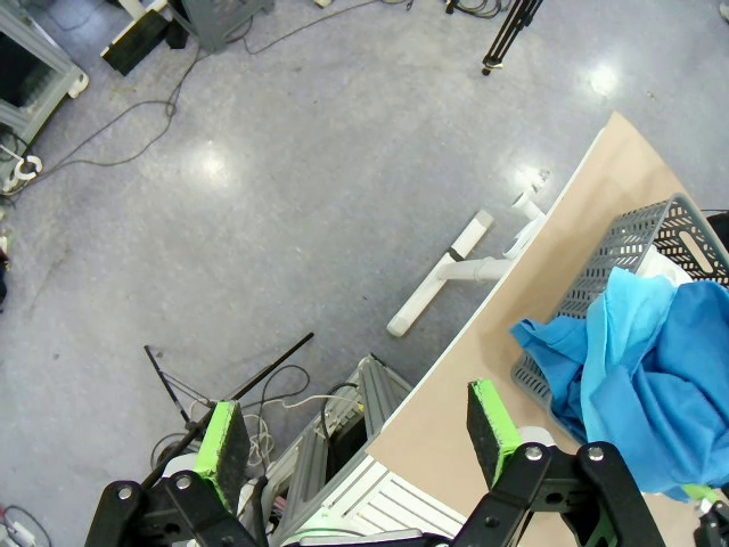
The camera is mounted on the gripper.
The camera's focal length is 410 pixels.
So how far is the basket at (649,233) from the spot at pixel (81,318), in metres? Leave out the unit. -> 1.68
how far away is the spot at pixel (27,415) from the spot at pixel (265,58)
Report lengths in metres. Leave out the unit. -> 1.79
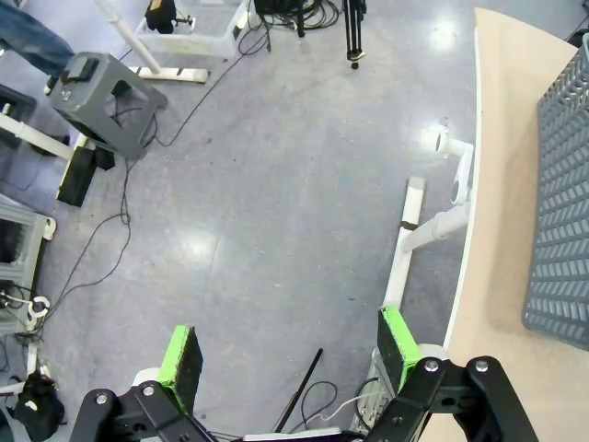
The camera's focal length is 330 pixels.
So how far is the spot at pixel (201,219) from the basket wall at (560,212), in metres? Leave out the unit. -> 1.19
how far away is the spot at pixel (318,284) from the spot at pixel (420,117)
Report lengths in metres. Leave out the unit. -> 0.77
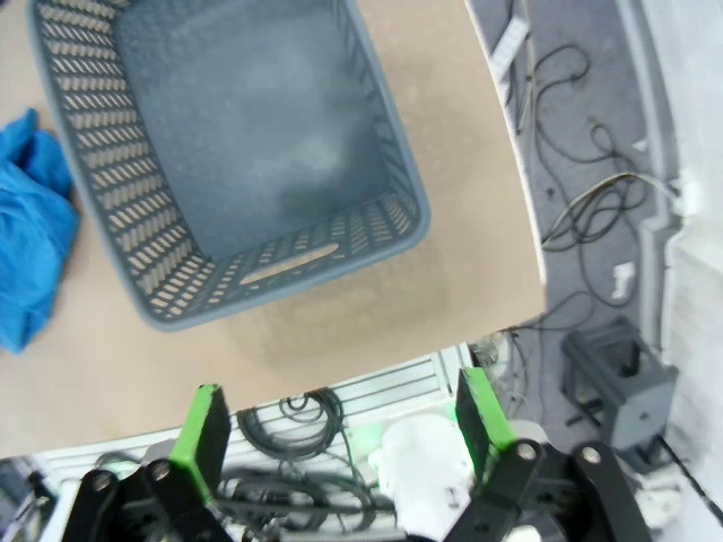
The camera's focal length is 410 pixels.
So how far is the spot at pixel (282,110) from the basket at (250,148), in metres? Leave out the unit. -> 0.05
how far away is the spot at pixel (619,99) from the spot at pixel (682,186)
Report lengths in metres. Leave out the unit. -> 0.39
